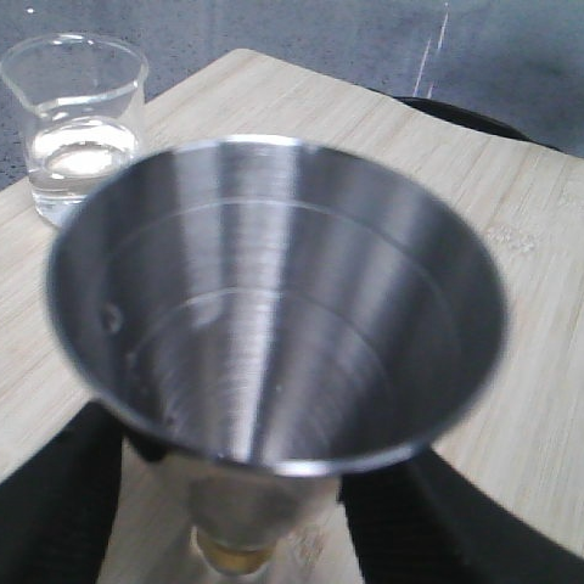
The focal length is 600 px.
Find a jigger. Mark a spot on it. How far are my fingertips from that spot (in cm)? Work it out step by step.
Where the fingertips would meet: pixel (236, 438), depth ≈ 11.6 cm
Jigger: pixel (281, 313), depth ≈ 11.9 cm
Forward = object depth − fingertip depth = 11.9 − 11.6 = 0.3 cm
Right of the fingertips ≈ 0.9 cm
Down from the fingertips ≈ -2.4 cm
Total distance = √(forward² + right² + down²) = √(0.3² + 0.9² + (-2.4)²) = 2.6 cm
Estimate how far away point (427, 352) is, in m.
0.093
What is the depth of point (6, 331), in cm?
19.4
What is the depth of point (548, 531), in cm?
16.6
